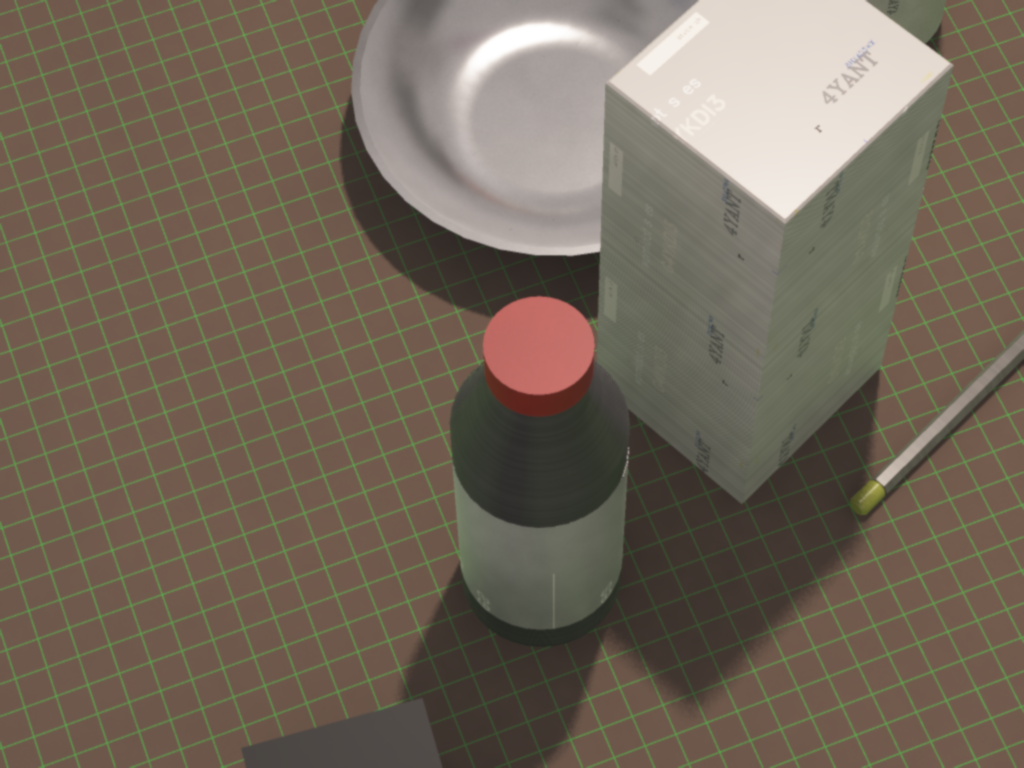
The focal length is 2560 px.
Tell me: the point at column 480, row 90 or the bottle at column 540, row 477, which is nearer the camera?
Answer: the bottle at column 540, row 477
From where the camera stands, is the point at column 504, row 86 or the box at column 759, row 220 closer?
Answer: the box at column 759, row 220
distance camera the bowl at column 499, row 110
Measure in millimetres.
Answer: 904 mm
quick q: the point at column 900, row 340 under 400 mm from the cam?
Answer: no
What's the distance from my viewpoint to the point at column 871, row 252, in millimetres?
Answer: 759 mm
